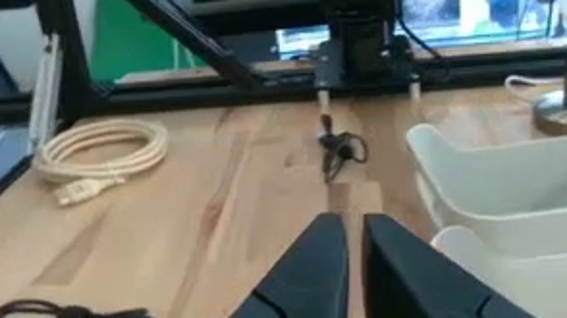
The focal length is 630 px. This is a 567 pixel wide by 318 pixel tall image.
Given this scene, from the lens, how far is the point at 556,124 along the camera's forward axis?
58.4 centimetres

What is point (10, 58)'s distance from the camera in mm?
3369

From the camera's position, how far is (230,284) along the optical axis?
0.436 m

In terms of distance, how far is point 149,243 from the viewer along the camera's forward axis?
1.633 ft

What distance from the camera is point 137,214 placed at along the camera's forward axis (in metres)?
0.544

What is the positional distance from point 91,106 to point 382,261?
2.473 feet

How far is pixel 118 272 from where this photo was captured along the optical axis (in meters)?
0.465

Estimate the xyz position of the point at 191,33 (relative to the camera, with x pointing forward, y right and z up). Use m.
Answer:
(0.759, -0.110, 0.153)

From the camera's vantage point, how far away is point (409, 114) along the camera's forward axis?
0.681m

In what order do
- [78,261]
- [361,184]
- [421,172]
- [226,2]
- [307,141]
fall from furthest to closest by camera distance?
[226,2], [307,141], [361,184], [78,261], [421,172]

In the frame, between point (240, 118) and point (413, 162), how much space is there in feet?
1.145

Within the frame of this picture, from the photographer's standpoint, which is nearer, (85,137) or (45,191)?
(45,191)

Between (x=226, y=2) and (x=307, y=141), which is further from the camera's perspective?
(x=226, y=2)

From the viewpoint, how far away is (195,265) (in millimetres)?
461

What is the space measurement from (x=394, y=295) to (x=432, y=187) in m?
0.300

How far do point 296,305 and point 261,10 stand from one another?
102.0 centimetres

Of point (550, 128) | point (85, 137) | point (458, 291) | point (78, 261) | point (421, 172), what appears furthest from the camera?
point (85, 137)

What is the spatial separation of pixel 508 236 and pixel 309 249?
25.7cm

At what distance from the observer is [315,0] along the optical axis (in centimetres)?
104.4

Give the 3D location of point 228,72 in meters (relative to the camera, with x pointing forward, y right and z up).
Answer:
(0.776, -0.067, 0.108)

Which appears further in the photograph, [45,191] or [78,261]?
[45,191]

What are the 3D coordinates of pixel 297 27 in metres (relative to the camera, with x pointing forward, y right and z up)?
(1.066, 0.026, 0.226)

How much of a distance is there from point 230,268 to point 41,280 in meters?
0.141
